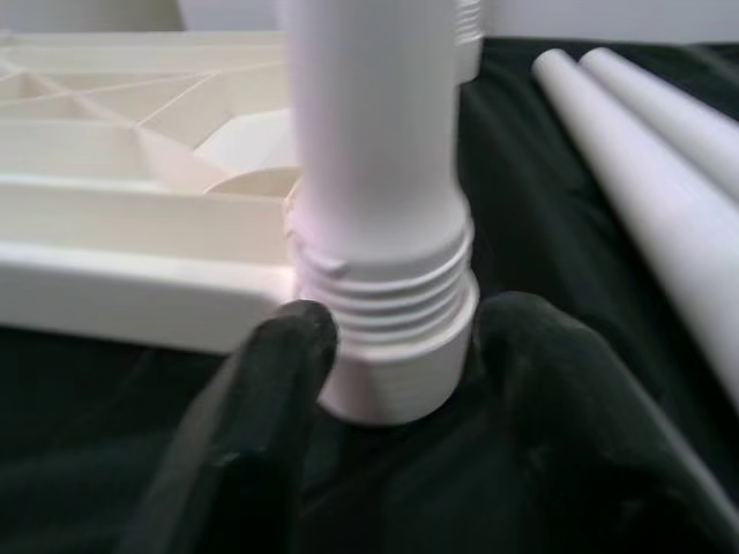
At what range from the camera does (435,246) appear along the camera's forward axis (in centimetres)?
9.5

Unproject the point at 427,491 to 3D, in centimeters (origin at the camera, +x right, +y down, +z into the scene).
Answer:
(1.5, 5.6, 11.8)

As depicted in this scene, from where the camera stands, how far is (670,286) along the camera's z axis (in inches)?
6.24

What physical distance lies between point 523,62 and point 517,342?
419 millimetres

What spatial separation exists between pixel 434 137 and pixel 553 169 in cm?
21.5

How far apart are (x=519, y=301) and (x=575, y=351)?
25 mm

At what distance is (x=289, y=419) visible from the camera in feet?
0.209

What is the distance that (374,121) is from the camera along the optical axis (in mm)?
79

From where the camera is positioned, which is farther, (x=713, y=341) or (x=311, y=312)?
(x=713, y=341)

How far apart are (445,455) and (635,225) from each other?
0.127m

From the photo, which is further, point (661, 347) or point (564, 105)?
point (564, 105)

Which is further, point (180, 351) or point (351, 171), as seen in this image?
point (180, 351)

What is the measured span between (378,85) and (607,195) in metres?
0.185

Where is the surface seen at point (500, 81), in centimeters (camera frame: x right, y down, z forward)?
(11.0, -16.1, 39.7)

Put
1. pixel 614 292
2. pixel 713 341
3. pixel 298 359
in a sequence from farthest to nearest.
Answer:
pixel 614 292 → pixel 713 341 → pixel 298 359

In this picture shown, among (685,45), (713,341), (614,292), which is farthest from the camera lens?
(685,45)

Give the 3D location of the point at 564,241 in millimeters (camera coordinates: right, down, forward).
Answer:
(86, -13, 208)

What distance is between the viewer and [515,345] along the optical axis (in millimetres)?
81

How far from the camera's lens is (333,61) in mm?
78

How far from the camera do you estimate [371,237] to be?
91mm

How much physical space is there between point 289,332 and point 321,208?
0.028 metres

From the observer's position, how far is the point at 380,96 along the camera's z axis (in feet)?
0.262

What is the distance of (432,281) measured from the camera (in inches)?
3.97
